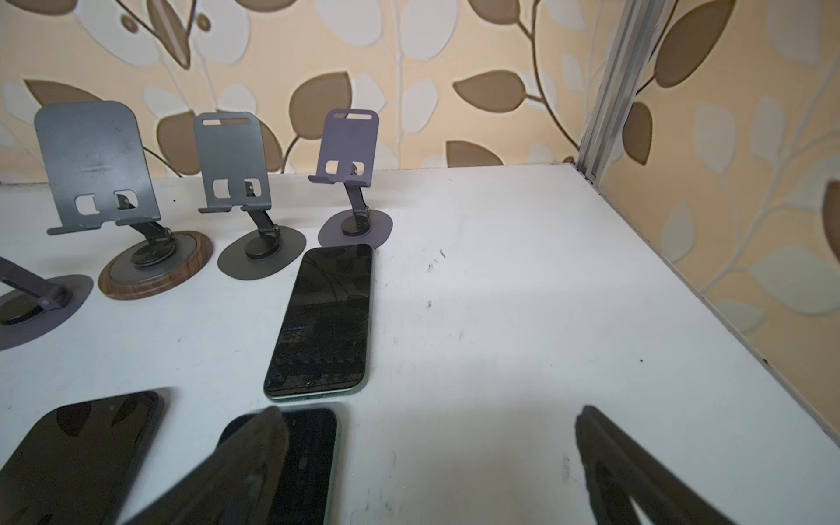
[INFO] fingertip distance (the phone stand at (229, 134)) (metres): 0.293
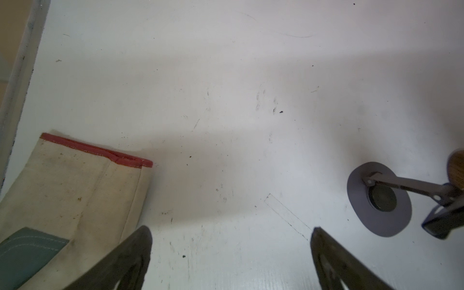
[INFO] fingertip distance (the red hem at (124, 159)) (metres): 0.148
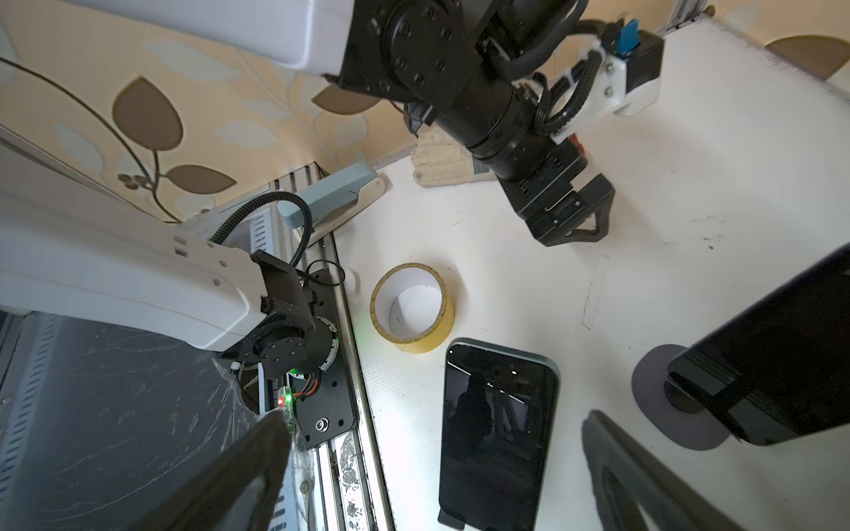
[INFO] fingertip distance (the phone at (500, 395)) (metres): 0.106
